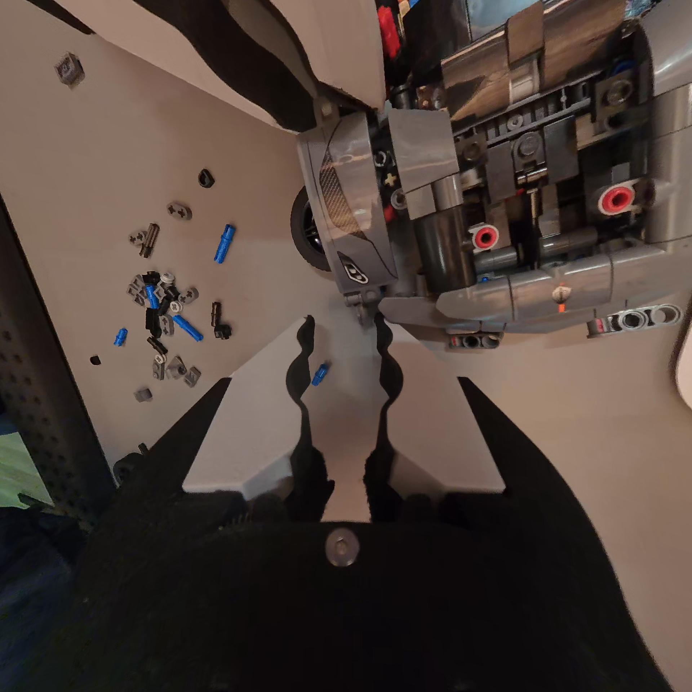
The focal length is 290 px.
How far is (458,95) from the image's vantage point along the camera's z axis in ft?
0.271

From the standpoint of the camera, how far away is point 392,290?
0.145 metres

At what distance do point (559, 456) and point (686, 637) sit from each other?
12.3 centimetres

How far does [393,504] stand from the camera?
0.189m

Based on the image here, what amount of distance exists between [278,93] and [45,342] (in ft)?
1.014

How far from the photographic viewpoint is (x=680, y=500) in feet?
0.441

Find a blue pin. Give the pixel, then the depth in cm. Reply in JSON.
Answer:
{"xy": [320, 374], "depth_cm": 17.5}

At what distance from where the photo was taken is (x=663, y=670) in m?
0.165

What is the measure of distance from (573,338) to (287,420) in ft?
0.424

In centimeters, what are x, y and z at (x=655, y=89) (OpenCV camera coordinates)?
(6.7, -5.5, 6.3)

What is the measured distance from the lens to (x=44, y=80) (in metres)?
0.178

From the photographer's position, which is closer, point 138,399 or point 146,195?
point 146,195

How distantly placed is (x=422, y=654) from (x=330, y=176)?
0.113 m

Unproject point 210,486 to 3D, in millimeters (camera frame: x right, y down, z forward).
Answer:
(-29, 30, 62)

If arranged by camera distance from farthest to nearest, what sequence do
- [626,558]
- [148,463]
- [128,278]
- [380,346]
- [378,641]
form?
1. [128,278]
2. [626,558]
3. [380,346]
4. [148,463]
5. [378,641]

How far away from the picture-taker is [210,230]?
174mm

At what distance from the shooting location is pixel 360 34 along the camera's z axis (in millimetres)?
68

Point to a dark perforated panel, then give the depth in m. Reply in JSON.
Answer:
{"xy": [45, 374], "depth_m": 0.262}

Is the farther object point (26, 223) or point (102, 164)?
point (26, 223)
